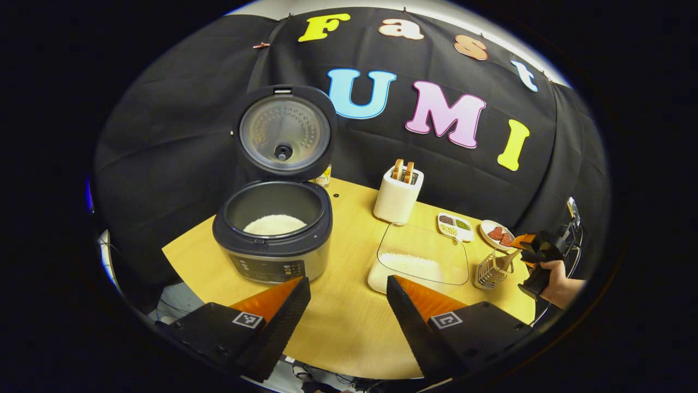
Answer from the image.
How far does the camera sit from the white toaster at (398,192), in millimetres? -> ~506 millimetres
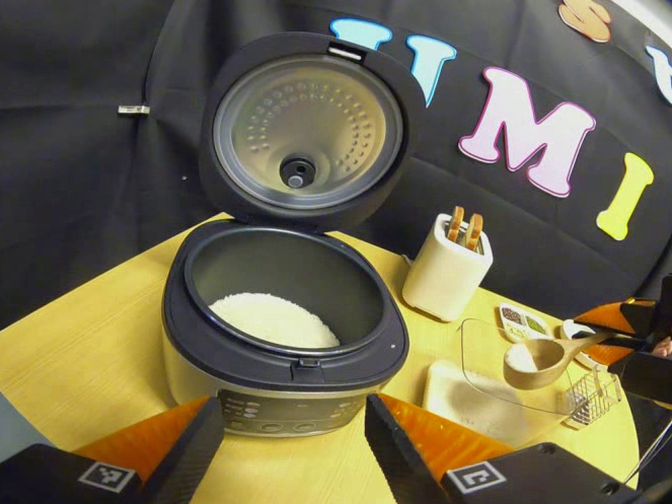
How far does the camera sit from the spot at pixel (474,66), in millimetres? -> ~651 millimetres
